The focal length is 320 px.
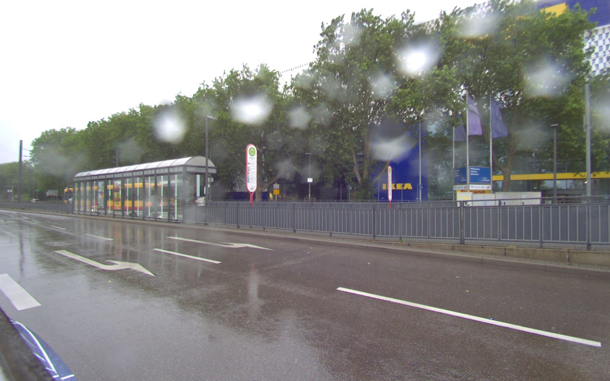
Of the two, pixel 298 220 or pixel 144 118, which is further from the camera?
pixel 144 118

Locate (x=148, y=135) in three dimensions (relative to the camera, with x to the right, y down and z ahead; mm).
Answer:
(-25314, -8642, 51706)

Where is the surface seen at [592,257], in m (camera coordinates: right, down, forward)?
(5.08, 1.15, 5.83)

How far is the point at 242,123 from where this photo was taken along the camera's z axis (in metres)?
37.4

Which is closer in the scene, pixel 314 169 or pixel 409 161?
pixel 314 169

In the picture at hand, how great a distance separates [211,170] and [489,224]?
1251cm

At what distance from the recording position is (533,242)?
6621 millimetres

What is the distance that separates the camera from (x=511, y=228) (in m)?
6.70

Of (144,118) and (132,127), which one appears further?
(132,127)

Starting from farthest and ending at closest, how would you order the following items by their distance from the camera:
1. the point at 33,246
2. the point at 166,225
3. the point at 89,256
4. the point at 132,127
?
the point at 132,127 → the point at 166,225 → the point at 33,246 → the point at 89,256

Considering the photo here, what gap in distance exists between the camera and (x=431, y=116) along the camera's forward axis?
28.0m

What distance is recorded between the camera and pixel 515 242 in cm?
684

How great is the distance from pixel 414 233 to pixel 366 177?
94.2 feet

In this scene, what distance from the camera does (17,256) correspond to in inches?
314

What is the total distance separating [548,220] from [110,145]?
73.3 m

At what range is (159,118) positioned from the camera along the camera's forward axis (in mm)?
45683

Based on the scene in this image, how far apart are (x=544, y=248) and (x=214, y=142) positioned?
4573 centimetres

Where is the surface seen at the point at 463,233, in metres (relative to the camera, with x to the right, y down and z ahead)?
(3.49, 0.93, 7.21)

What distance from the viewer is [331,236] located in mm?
9511

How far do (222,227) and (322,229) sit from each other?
4850 millimetres

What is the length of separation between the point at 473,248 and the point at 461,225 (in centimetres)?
55

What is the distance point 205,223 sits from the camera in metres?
13.4

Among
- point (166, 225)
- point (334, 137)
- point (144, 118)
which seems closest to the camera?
point (166, 225)
